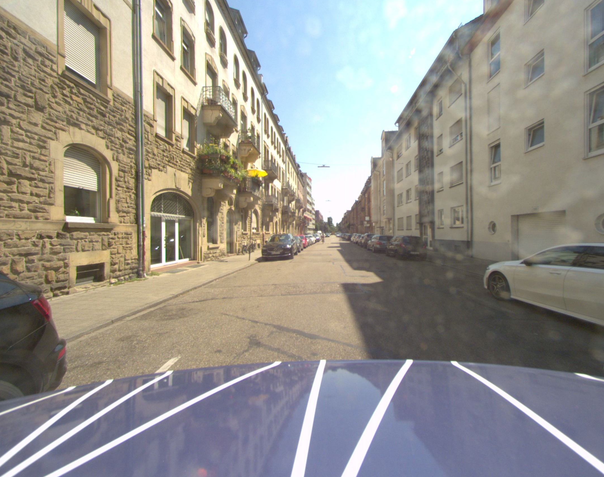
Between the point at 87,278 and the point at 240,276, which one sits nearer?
the point at 87,278

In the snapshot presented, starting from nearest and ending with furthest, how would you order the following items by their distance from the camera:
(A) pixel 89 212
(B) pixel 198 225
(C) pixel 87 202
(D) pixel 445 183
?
(C) pixel 87 202, (A) pixel 89 212, (B) pixel 198 225, (D) pixel 445 183

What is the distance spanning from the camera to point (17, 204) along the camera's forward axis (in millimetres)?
5769

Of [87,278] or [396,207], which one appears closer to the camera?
[87,278]

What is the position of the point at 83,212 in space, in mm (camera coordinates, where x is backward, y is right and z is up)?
(-9035, -7099, 850)

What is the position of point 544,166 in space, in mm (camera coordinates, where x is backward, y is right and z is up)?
(-9189, 9582, 2822)

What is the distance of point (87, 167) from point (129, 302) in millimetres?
3985

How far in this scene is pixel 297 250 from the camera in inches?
750

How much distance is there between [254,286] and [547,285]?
24.1 feet

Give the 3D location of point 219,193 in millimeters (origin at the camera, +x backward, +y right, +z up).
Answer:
(-15494, -4786, 2631)

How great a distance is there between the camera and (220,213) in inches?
623

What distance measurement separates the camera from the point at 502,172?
11.6 m

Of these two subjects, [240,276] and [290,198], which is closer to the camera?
[240,276]

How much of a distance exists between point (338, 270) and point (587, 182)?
9.13 meters

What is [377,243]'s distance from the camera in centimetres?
1923

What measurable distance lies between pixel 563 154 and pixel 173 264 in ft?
52.5

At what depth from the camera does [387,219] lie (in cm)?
3480

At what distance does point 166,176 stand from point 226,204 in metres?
6.08

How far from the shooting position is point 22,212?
5891mm

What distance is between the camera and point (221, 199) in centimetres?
1550

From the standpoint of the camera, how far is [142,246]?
30.2 feet

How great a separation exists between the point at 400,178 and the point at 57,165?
94.6ft

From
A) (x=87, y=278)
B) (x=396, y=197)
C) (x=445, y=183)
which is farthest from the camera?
(x=396, y=197)
